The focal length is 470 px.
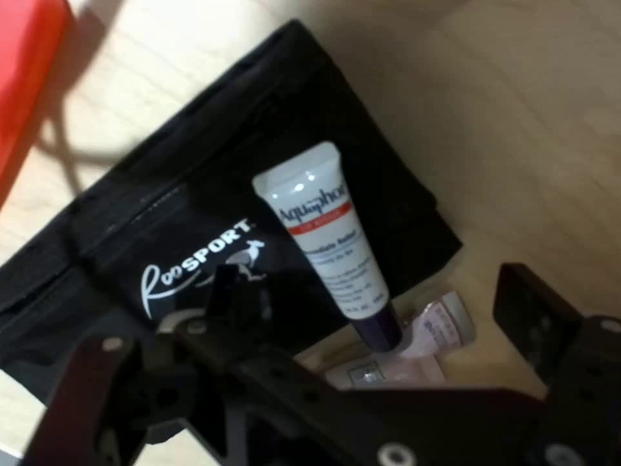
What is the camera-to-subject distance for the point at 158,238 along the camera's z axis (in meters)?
0.161

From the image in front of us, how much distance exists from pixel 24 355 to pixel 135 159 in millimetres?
87

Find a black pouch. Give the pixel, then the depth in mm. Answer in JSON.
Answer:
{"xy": [123, 213], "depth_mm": 156}

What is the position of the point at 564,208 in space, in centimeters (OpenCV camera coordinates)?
(9.4, -0.9, 18.3)

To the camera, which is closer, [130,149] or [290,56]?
[290,56]

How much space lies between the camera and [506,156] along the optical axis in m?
0.173

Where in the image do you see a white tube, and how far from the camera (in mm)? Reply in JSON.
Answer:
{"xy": [326, 233], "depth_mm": 152}

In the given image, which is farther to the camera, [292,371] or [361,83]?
[361,83]

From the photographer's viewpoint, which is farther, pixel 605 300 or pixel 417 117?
pixel 605 300

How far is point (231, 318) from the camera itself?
0.415 ft

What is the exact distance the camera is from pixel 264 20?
0.150m

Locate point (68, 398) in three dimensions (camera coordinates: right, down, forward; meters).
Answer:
(-0.046, 0.031, 0.087)

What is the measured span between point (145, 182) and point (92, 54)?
0.045 m

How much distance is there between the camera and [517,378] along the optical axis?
216 mm

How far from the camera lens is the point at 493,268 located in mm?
192

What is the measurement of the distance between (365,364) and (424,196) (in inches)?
3.06

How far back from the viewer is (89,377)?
0.304ft

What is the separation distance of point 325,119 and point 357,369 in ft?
0.350

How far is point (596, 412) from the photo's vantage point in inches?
3.29
